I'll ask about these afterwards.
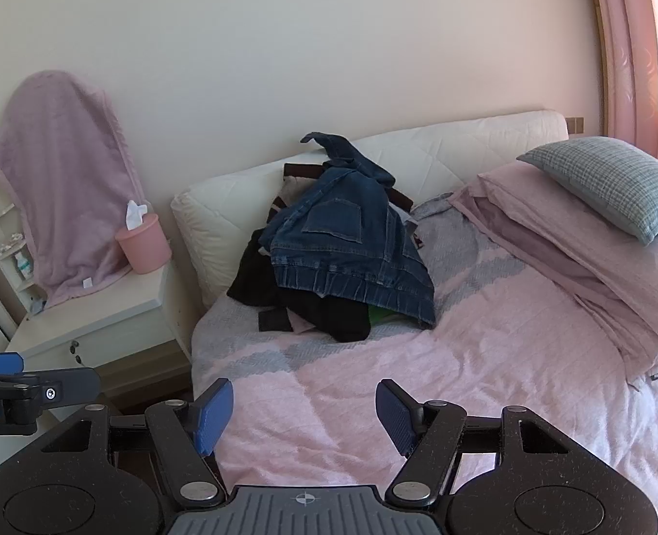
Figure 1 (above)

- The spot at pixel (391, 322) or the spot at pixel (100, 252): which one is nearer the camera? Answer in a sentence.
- That would be the spot at pixel (391, 322).
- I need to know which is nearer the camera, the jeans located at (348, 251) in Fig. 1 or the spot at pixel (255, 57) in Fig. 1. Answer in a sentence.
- Pretty sure it's the jeans located at (348, 251) in Fig. 1.
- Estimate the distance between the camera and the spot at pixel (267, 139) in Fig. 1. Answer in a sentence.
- It's roughly 103.7 cm from the lens.
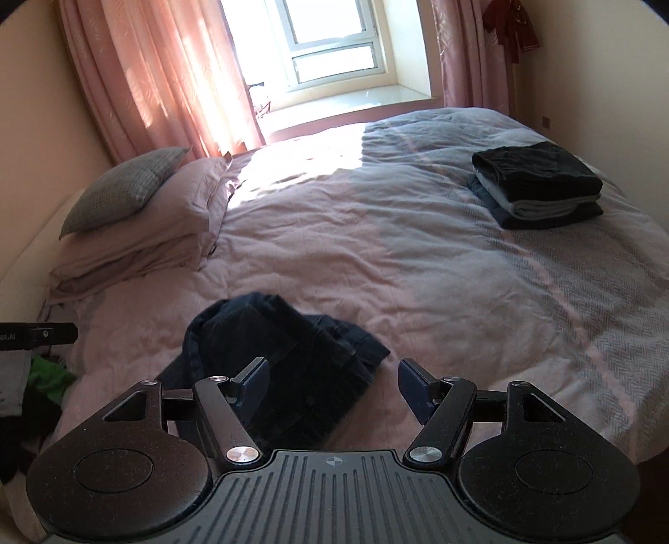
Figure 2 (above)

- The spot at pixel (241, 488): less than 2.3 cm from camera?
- no
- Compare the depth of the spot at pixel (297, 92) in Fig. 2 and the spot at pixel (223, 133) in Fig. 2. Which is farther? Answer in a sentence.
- The spot at pixel (297, 92) in Fig. 2, it's more distant.
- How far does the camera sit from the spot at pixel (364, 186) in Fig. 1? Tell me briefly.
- Close to 85.9 cm.
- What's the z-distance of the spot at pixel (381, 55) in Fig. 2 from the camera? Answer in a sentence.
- The camera is 217.8 cm from the spot at pixel (381, 55) in Fig. 2.
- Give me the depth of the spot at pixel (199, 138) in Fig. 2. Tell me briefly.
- 180.8 cm from the camera.
